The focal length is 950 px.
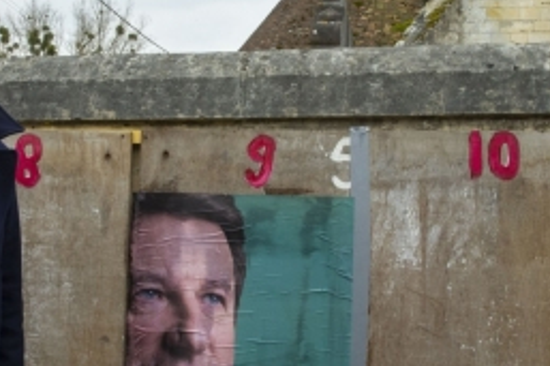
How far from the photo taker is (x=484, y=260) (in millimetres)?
3158

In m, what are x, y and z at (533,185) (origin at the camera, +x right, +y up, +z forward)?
(0.86, -0.01, 3.14)

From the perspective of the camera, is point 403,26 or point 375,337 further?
point 403,26

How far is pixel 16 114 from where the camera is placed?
3568mm

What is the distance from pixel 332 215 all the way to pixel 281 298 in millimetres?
341

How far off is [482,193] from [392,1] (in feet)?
52.1

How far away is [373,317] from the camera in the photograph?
323 centimetres

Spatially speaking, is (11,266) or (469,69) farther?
(469,69)

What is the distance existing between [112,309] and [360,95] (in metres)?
1.16

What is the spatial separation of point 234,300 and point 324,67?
34.4 inches

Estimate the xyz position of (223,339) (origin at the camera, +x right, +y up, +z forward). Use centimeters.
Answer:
(-18, -54, 335)

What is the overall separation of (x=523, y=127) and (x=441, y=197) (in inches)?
14.3

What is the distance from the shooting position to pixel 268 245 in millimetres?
3316

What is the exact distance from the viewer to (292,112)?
10.9 ft

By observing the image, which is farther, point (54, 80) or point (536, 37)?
point (536, 37)

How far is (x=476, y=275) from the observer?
3.16 m

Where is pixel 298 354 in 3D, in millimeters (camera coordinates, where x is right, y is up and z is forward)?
(82, -585, 3283)

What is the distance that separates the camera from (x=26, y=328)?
11.3 ft

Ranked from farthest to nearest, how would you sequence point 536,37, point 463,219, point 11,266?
1. point 536,37
2. point 463,219
3. point 11,266

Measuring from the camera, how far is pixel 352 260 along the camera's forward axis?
3.25 metres

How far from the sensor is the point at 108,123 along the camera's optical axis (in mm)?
3496

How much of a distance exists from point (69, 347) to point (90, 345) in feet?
0.26

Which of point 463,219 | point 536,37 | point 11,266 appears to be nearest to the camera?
point 11,266
